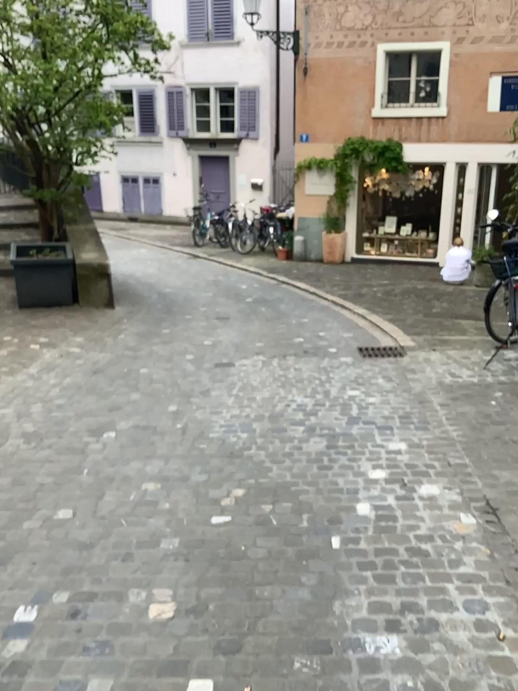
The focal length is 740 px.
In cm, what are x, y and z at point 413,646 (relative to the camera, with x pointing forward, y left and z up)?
(238, -50, -98)

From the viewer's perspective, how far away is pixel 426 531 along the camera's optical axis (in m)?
3.16

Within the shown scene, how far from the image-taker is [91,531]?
10.7 feet

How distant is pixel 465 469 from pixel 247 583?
5.04 ft

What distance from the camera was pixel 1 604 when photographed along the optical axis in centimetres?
270

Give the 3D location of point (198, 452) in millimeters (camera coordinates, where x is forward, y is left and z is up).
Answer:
(4158, 339, -603)

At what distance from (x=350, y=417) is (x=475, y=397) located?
3.05ft

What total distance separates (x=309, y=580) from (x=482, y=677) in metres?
0.77

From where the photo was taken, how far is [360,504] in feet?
11.3

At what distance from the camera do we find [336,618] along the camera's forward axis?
2.55 m

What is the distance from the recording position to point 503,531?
10.3 feet

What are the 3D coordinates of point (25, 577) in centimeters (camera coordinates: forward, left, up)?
(290, 92, -91)

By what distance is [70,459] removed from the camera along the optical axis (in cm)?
409

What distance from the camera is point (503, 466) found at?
151 inches

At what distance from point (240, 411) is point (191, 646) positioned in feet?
8.12

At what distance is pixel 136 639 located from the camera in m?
2.47
